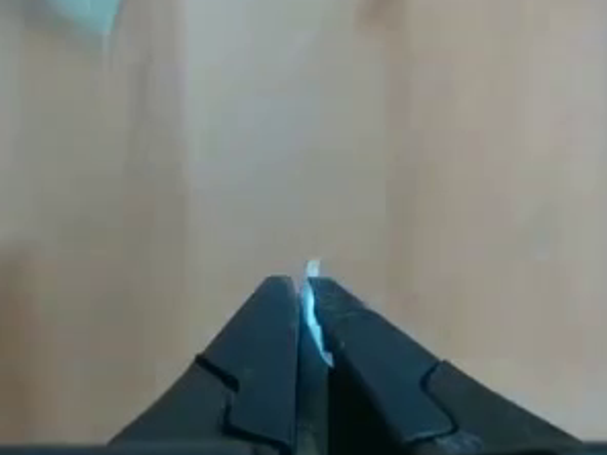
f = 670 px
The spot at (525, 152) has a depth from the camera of 14.3 cm.
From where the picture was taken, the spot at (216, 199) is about 13.2 cm away.
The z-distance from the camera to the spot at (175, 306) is 13.1 cm.
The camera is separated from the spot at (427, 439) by 6.3 cm.
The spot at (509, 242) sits 14.2 cm from the camera.
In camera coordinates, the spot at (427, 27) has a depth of 13.9 cm.
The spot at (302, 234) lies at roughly 13.5 cm from the camera.
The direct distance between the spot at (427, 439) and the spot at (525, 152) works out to 9.4 cm.
